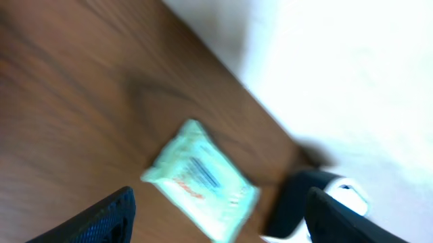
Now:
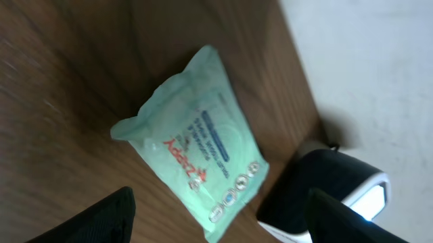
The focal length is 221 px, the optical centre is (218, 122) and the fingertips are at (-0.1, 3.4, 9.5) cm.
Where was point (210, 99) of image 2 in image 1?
[196, 150]
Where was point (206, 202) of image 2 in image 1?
[208, 218]
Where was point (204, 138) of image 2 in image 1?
[195, 174]
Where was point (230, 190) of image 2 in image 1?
[225, 208]
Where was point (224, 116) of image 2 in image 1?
[209, 158]
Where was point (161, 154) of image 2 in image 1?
[172, 186]
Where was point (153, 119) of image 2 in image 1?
[163, 166]
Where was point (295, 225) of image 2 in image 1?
[287, 230]
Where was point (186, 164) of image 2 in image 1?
[189, 191]
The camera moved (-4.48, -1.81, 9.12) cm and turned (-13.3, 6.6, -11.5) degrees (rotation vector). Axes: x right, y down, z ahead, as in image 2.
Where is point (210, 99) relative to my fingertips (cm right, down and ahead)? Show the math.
Same point in image 1: (196, 150)
Lens distortion: small
With the camera's turn undone = (196, 150) rotated by (13.3, -6.6, 11.5) degrees = (170, 91)
Disparity in x = 170 - 210 = -40 px
Pixels from centre = 170 - 218 = -48 px
Depth = (focal length × move right - pixels from centre × move ahead) / disparity = (221 × (-4.48) - (-48) × 9.12) / (-40) = (-990.08 - (-437.76)) / (-40) = -552.32 / (-40) = 13.8 cm
Right of the camera = (x - centre x) × depth / focal length = (210 - 218) × 13.8 / 221 = -0.5 cm
Down from the camera = (y - centre y) × depth / focal length = (99 - 122) × 13.8 / 221 = -1.4 cm
From the fingertips = (right, down, depth) - fingertips = (-0.5, -1.4, 13.8) - (-0.1, 3.4, 9.5) = (-0.4, -4.8, 4.3) cm
Between the fingers? no
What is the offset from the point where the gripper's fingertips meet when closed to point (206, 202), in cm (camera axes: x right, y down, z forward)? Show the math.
Same point in image 1: (208, 218)
Lens distortion: small
With the camera's turn undone = (208, 218) rotated by (13.3, -6.6, 11.5) degrees = (171, 157)
Disparity in y = 157 - 202 = -45 px
Pixels from centre = 157 - 122 = 35 px
Depth = (focal length × move down - pixels from centre × move ahead) / disparity = (221 × (-1.81) - 35 × 9.12) / (-45) = (-400.01 - 319.2) / (-45) = -719.21 / (-45) = 16.0 cm
Right of the camera = (x - centre x) × depth / focal length = (206 - 218) × 16.0 / 221 = -0.9 cm
Down from the camera = (y - centre y) × depth / focal length = (202 - 122) × 16.0 / 221 = 5.8 cm
From the fingertips = (right, down, depth) - fingertips = (-0.9, 5.8, 16.0) - (-0.1, 3.4, 9.5) = (-0.8, 2.4, 6.5) cm
Between the fingers? no
